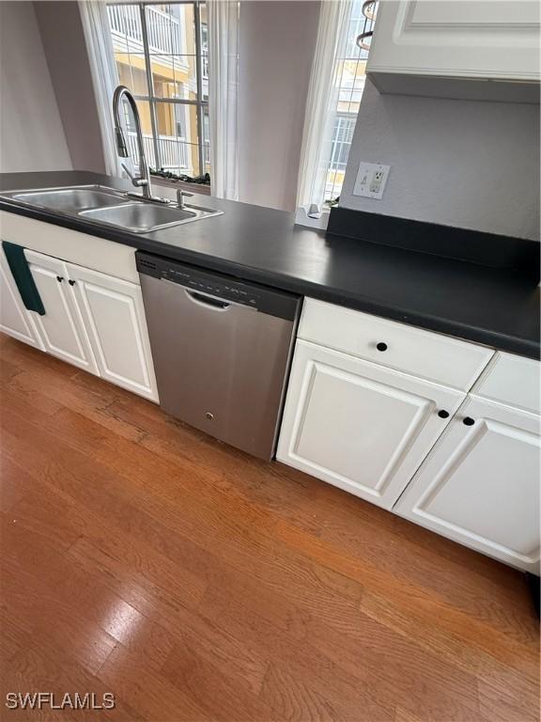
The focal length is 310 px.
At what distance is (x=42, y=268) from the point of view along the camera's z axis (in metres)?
1.35

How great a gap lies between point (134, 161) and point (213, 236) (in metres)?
3.51

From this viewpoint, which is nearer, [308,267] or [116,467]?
[308,267]

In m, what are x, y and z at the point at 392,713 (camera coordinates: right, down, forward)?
(0.32, 0.94, 0.82)

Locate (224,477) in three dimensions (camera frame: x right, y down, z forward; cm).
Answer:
(-20, 50, 133)

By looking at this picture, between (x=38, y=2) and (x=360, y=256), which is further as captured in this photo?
(x=38, y=2)

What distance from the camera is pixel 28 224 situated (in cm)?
127

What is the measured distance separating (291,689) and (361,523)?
55 cm

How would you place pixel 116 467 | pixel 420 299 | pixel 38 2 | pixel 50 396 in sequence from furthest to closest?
pixel 38 2, pixel 50 396, pixel 116 467, pixel 420 299

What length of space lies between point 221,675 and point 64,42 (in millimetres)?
5030

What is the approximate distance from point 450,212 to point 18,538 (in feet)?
6.33

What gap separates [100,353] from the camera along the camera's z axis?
4.77 ft

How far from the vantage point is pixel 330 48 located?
2.17m

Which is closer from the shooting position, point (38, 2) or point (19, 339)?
point (19, 339)

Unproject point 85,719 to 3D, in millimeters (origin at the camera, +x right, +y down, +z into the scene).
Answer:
(-463, 900, 771)

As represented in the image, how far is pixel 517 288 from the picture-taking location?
3.08 feet

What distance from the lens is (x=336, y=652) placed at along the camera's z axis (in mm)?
907

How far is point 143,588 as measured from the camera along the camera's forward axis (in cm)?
99

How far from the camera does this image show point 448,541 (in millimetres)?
1190

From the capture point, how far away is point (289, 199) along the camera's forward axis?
117 inches

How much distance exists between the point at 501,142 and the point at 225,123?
2.47 metres

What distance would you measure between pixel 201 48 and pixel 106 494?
3710mm

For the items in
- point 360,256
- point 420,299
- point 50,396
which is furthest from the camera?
point 50,396
